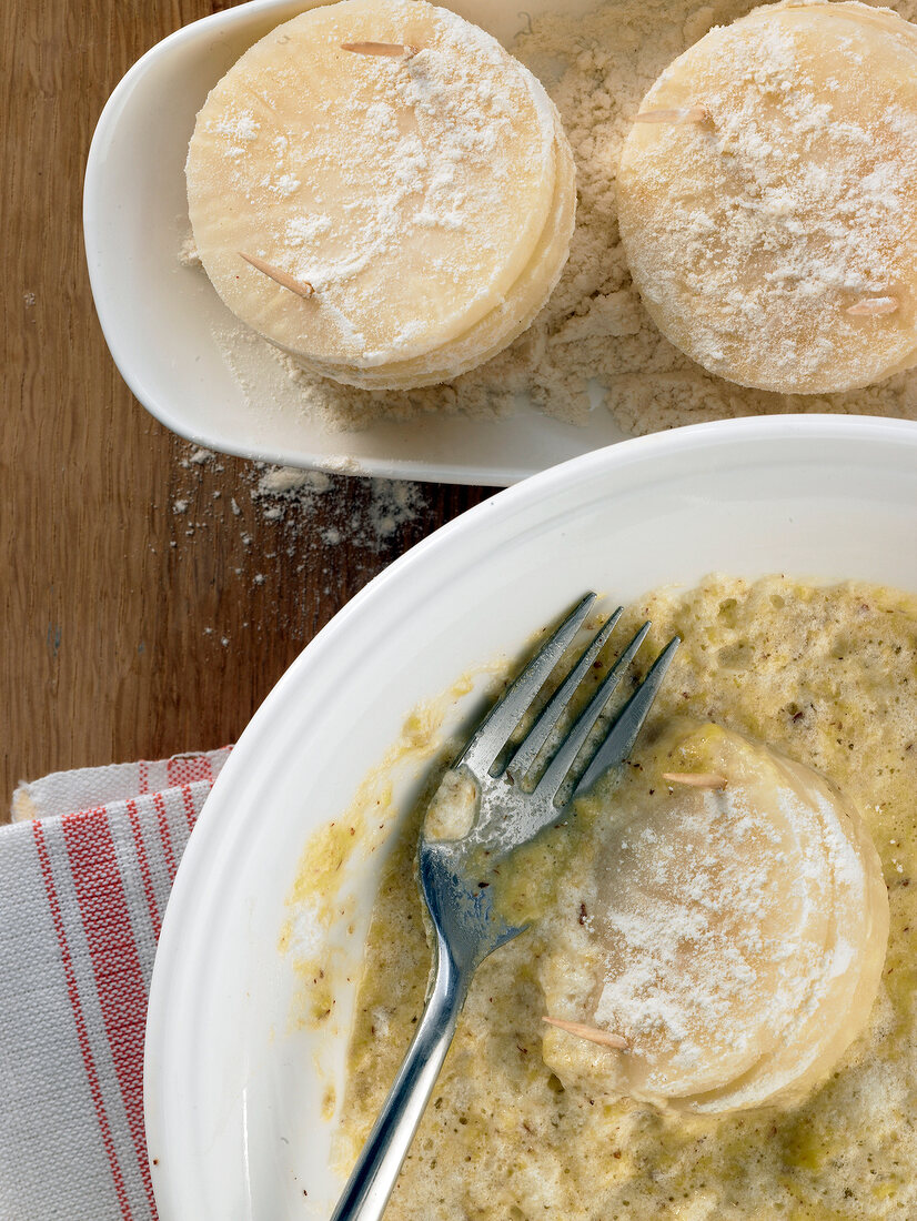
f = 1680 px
Please estimate the real-world length of the fork tines at pixel <560, 706>, taking its longest visible dimension. In m, please. Number only.

0.050

I'd like to know the width of the floured celeriac round at pixel <719, 935>. In m, please. Number only.

0.075

The fork tines at pixel <560, 706> width? In m, please. Number only.

0.027

Let me check the distance from the floured celeriac round at pixel <719, 935> to the fork tines at pixel <560, 706>. In m, please. Number only.

0.056

How far away from the viewer does the fork tines at pixel <560, 706> sit? In m, please. Number only.

0.348

